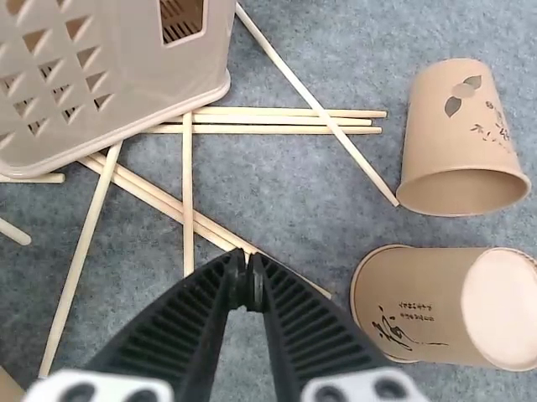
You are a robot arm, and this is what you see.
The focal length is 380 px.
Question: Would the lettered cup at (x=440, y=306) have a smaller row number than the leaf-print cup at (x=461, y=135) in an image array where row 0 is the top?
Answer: No.

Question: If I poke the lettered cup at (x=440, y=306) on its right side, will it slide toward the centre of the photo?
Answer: Yes.

